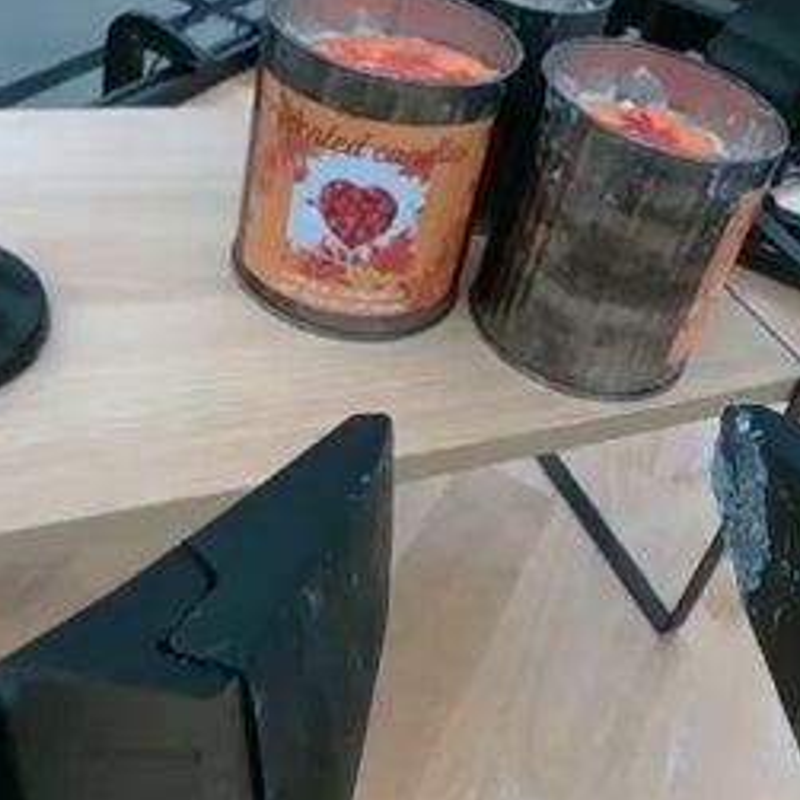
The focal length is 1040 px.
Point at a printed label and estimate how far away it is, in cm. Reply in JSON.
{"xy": [358, 211], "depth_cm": 29.3}
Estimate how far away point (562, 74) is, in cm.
30.5
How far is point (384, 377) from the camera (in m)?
0.311
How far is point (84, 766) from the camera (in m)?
0.040
